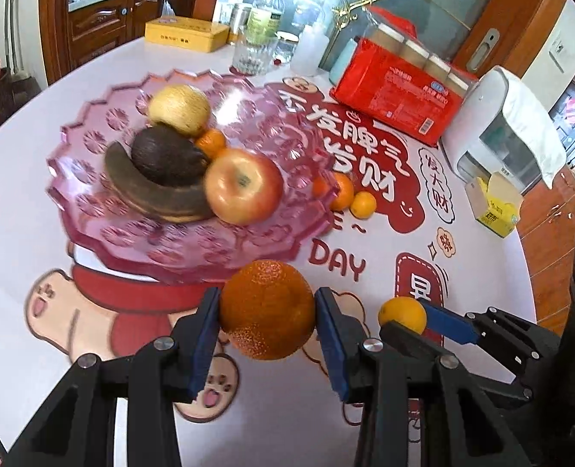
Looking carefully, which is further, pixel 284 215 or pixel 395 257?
pixel 395 257

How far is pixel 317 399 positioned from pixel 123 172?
0.274 m

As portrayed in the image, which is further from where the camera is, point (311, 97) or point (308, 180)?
point (311, 97)

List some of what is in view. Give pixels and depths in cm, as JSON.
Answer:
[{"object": "big bumpy orange", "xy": [267, 309], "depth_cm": 9.9}, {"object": "pink fruit plate", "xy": [94, 160], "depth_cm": 20.3}]

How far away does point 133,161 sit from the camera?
0.218 metres

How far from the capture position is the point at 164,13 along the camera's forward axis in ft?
3.880

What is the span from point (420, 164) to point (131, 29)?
1706 mm

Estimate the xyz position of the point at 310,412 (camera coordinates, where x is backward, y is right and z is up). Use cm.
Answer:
(-19.8, 2.4, -16.0)

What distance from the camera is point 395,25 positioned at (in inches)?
14.26

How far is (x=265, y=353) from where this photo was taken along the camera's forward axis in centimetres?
10.1

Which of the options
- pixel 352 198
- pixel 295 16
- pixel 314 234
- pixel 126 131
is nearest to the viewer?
pixel 314 234

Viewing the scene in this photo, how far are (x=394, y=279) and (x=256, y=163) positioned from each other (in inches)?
8.58

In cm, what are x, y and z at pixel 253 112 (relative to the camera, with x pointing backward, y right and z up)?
(-30.7, -4.1, 15.3)

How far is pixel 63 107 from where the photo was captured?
265 millimetres

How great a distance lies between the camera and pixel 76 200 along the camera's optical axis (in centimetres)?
16.2

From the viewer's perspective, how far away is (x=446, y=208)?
0.446 metres

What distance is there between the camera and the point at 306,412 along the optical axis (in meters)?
0.197

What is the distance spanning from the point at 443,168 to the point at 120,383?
0.667 m
